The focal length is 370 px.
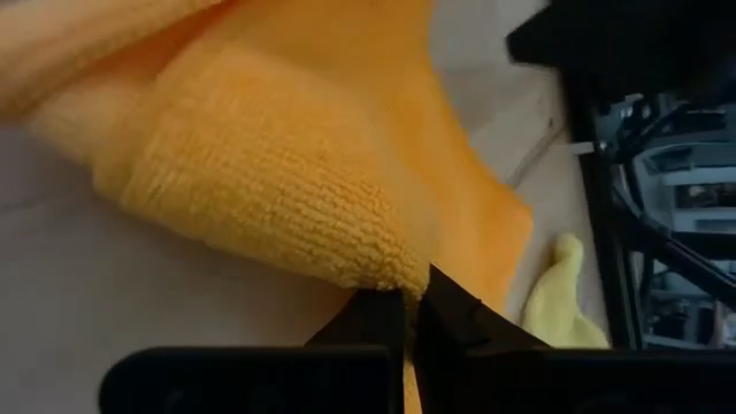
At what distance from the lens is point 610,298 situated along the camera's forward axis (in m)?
0.43

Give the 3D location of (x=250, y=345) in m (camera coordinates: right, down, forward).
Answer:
(-0.039, 0.044, 0.120)

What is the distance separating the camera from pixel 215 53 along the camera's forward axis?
0.10m

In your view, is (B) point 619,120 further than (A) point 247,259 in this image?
Yes

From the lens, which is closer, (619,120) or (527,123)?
(527,123)

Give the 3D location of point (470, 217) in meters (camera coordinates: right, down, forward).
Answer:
(0.056, 0.004, 0.207)

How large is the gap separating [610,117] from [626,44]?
250 mm

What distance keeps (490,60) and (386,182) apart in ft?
0.63

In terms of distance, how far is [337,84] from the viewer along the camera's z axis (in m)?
0.14

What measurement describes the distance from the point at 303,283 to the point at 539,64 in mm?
141

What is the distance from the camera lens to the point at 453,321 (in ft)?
0.22

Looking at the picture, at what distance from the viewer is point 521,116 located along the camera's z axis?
279mm

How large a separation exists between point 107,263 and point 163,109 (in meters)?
0.04

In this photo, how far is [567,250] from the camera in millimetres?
306

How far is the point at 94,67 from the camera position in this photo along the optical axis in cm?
9.0

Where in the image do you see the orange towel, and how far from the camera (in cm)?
(385, 273), 8.3 cm

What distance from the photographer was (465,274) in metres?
0.20
